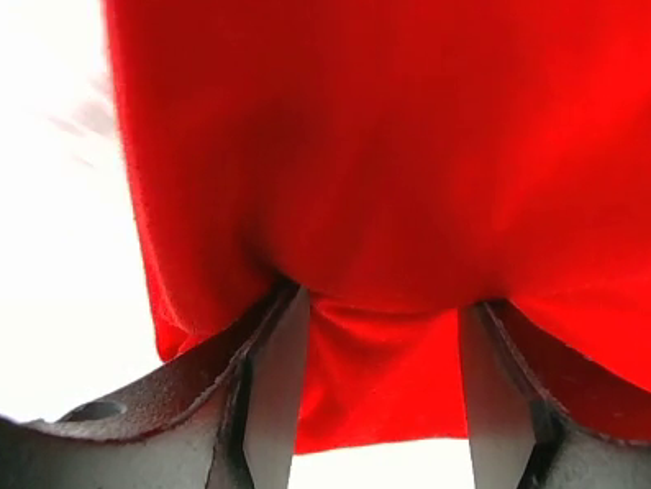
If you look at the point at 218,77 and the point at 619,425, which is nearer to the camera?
the point at 619,425

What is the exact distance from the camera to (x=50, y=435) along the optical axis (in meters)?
0.043

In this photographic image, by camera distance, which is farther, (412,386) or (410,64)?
(412,386)

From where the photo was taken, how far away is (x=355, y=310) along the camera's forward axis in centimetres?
14.9

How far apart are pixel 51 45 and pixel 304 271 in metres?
0.063

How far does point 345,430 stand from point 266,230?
2.85 inches

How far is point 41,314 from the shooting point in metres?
0.162

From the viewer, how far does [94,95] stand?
0.121m

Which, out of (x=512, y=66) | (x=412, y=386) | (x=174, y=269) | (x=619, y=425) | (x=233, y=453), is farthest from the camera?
(x=412, y=386)

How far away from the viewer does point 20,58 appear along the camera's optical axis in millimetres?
115

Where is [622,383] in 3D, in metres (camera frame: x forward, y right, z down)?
(0.082, 0.039, 0.018)

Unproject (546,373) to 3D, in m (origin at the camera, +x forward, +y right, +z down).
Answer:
(0.086, 0.030, 0.017)

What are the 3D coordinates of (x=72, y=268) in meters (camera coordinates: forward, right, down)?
(0.152, -0.057, 0.005)

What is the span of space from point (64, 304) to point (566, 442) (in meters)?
0.131

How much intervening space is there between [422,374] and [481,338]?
5.7cm

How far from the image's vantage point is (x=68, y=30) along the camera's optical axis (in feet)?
0.367

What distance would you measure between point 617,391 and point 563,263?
2.11 inches

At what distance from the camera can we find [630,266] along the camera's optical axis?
0.129 meters

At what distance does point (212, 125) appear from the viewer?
0.113 metres

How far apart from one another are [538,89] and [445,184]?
2.4 cm

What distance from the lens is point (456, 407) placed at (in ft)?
0.588

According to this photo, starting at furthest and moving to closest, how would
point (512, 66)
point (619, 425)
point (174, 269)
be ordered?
point (174, 269) > point (512, 66) > point (619, 425)

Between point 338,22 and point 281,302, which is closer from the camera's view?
point 338,22
